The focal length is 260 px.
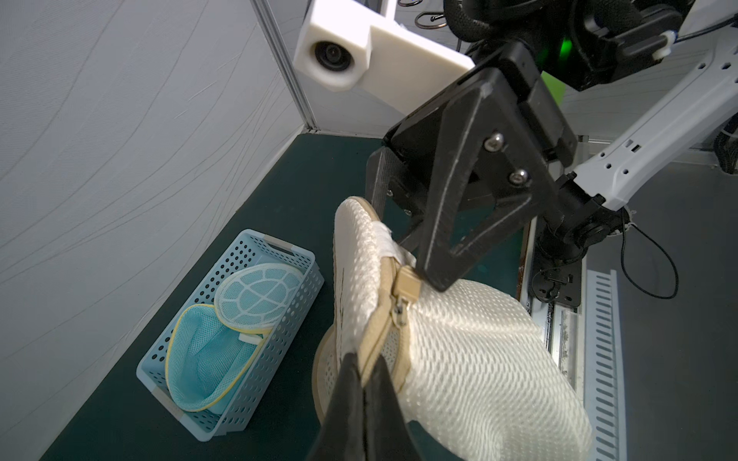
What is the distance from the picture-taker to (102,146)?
48.7 centimetres

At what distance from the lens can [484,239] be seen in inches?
4.51

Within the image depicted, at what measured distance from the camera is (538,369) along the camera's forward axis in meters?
0.124

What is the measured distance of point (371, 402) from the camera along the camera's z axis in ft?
0.235

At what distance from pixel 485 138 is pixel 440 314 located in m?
0.074

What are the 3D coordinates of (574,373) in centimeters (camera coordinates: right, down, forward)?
(29.7, 20.0, 36.5)

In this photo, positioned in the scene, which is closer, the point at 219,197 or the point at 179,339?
the point at 179,339

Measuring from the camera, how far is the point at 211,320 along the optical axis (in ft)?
1.602

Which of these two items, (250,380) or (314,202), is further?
(314,202)

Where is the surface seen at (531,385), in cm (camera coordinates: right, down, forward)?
(7.7, 7.1, 12.0)

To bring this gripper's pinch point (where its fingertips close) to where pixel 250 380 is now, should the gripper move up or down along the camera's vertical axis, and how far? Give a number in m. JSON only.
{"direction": "down", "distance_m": 0.179}

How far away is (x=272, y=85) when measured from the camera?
790 mm

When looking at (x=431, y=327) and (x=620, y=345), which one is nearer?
(x=431, y=327)

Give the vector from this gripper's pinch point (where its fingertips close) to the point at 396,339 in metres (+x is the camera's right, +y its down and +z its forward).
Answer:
(0.012, -0.007, 0.008)

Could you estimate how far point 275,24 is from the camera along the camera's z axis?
722mm

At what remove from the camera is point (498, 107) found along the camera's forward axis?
105mm

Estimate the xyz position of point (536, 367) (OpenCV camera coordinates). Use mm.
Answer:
(83, 65, 125)

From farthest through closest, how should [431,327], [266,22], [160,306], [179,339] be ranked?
[266,22] → [160,306] → [179,339] → [431,327]

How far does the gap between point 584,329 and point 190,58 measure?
2.954 feet

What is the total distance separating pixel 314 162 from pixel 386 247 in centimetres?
71.4

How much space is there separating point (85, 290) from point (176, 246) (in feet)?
0.566

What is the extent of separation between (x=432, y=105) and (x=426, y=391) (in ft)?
0.415

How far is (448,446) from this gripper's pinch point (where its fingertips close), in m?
0.052

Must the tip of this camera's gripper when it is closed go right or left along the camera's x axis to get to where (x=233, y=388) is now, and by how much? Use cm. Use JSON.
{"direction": "left", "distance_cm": 19.5}

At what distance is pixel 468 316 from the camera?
0.124 meters

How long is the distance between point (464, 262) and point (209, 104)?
2.429 ft

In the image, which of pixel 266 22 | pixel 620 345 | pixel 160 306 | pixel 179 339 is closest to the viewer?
pixel 620 345
